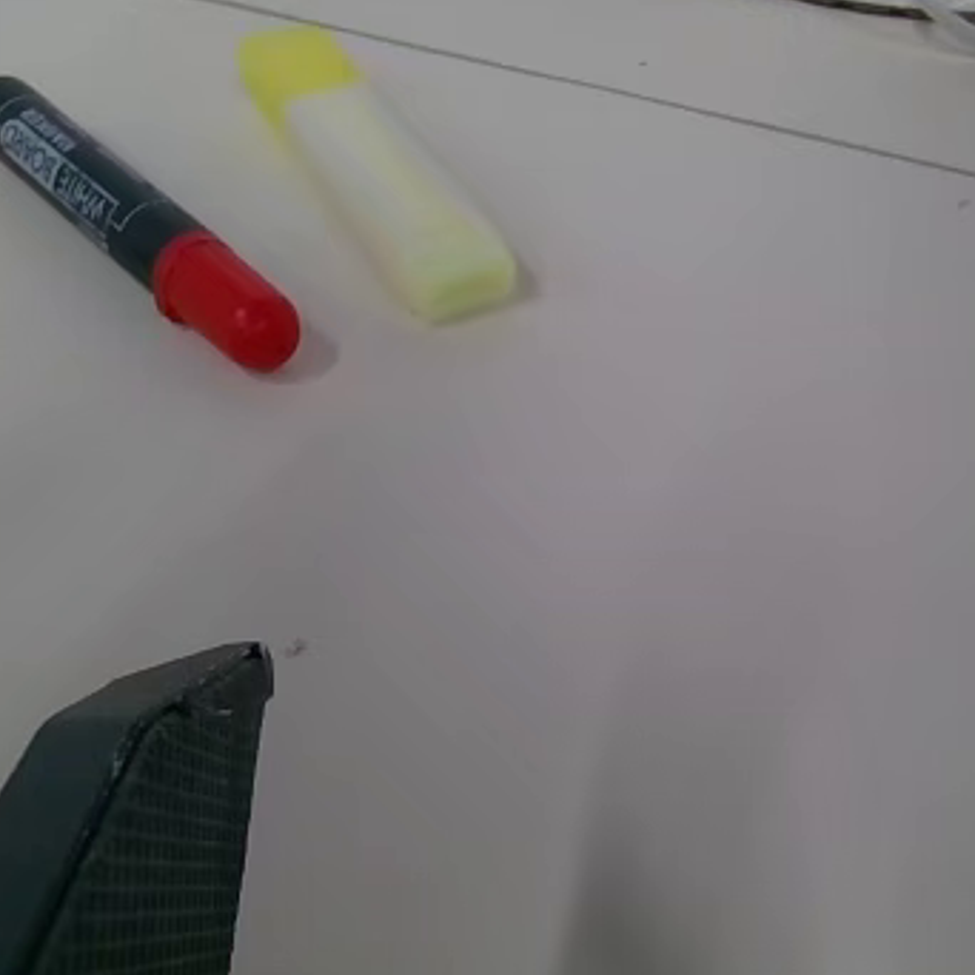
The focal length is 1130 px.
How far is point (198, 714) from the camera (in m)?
0.083
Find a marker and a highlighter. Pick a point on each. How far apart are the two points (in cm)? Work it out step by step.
Marker: at (209, 292), depth ≈ 21.5 cm
Highlighter: at (437, 249), depth ≈ 23.5 cm
Gap in the image plane ≈ 4.4 cm
Depth gap = 23.5 − 21.5 = 2.0 cm
Straight-line distance = √(gap in the image plane² + depth gap²) = √(4.4² + 2.0²) = 4.8 cm
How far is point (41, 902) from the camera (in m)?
0.061
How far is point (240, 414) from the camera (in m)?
0.205
